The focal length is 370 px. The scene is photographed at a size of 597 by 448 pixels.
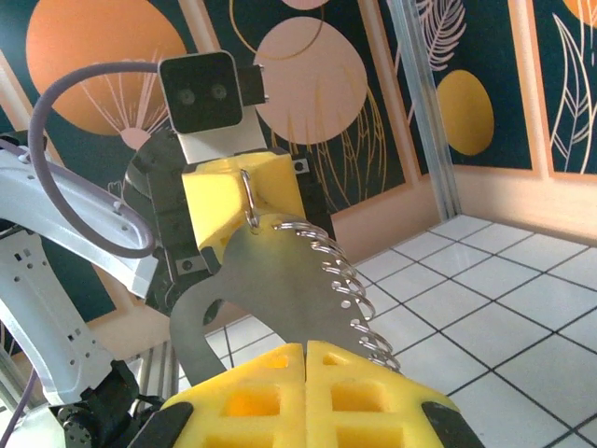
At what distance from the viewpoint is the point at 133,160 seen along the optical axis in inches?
11.13

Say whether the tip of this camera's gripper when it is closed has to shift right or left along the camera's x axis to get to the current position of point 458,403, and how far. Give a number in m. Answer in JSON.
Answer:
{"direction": "right", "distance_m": 0.180}

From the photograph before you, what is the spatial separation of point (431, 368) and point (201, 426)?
0.483 m

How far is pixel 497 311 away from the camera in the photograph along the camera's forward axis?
53.0 cm

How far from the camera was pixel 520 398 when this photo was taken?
0.394 m

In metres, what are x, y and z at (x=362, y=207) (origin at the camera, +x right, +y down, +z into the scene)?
(0.150, -0.047, 0.865)

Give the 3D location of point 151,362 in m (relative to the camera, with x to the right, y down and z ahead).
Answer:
(-0.293, 0.269, 0.731)

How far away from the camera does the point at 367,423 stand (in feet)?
0.190

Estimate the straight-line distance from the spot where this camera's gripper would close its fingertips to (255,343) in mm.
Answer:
610

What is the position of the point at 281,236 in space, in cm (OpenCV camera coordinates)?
(-0.7, 0.3, 14.2)

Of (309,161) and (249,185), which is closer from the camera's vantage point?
(249,185)

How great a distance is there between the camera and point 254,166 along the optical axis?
148mm

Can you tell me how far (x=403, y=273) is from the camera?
717mm

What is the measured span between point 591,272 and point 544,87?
29.8 cm

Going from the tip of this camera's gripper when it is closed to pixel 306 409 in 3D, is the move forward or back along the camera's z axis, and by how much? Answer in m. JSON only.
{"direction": "back", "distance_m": 0.031}

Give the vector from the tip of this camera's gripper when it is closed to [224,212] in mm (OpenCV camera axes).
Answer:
(-32, -41, 54)

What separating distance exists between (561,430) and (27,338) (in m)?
0.546

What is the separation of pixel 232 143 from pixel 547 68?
0.583 metres

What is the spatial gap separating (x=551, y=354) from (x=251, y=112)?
44.6 centimetres

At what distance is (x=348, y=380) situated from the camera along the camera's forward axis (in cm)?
7.1

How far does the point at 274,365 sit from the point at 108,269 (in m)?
0.292

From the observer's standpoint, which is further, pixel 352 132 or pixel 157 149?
pixel 352 132

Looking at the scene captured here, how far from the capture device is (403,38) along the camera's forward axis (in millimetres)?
797

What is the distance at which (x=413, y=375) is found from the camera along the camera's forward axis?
1.558ft

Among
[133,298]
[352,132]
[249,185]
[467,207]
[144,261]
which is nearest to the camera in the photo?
[249,185]

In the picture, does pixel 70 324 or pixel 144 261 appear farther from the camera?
pixel 70 324

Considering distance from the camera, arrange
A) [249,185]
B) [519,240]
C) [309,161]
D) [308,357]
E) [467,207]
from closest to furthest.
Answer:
[308,357], [249,185], [309,161], [519,240], [467,207]
